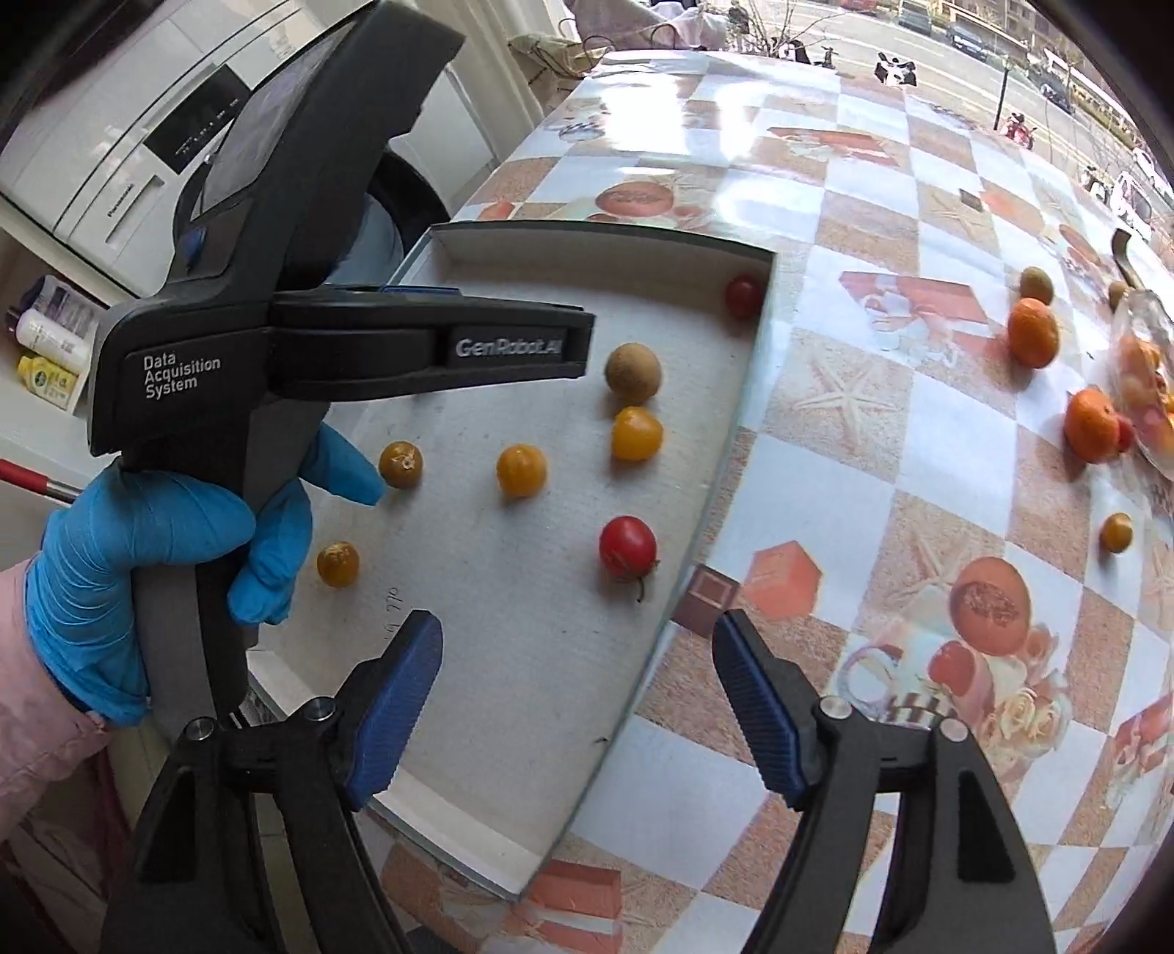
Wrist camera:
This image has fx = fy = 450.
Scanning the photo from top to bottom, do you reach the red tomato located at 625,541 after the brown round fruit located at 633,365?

Yes

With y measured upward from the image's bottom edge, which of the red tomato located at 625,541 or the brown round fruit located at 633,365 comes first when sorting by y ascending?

The red tomato

